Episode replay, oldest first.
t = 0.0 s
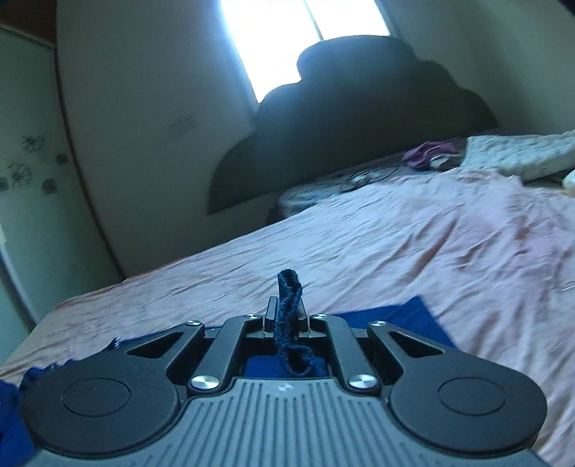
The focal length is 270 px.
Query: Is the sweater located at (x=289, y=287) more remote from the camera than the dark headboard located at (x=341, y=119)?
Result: No
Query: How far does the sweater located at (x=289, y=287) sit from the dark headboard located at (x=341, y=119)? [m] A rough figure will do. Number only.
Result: 1.5
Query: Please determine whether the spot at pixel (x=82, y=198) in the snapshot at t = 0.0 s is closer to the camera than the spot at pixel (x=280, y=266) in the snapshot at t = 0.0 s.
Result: No
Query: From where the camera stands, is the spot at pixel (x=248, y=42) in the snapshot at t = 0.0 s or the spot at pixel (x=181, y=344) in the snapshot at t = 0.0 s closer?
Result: spot at pixel (x=181, y=344) in the snapshot at t = 0.0 s
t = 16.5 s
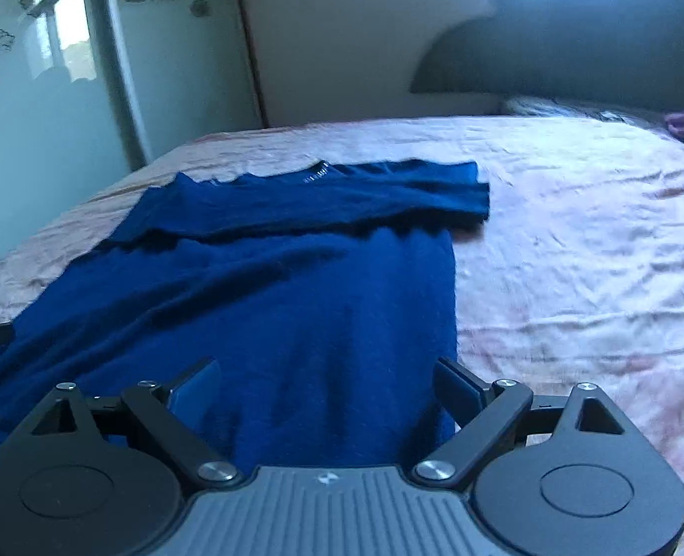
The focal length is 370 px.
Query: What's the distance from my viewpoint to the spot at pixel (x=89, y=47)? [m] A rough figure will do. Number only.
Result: 0.8
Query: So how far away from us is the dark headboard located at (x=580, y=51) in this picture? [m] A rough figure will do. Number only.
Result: 1.1
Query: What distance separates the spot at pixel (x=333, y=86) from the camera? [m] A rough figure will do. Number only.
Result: 1.6
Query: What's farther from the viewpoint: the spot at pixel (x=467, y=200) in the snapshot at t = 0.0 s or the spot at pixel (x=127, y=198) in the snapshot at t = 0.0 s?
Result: spot at pixel (x=127, y=198) in the snapshot at t = 0.0 s
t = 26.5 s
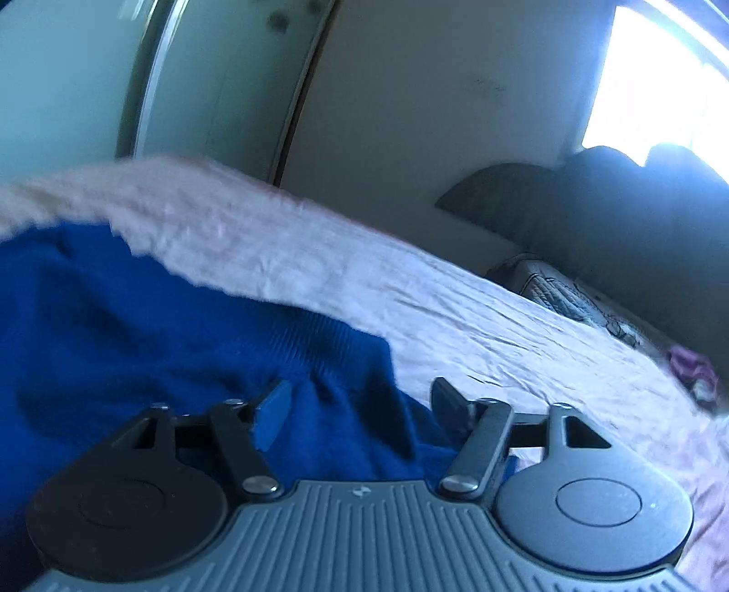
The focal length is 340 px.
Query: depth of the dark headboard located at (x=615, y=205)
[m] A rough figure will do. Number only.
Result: 1.0
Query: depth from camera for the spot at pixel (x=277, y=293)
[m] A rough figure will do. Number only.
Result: 0.3
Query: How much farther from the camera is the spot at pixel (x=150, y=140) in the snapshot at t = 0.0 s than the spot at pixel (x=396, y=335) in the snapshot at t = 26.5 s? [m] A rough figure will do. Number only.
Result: 1.0
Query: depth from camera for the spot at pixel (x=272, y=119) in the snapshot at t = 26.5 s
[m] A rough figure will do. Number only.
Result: 1.3
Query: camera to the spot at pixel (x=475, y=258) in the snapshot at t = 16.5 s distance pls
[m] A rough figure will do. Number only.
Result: 0.3
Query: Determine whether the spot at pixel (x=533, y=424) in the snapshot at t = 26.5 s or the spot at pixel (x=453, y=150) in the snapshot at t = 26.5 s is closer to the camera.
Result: spot at pixel (x=533, y=424) in the snapshot at t = 26.5 s
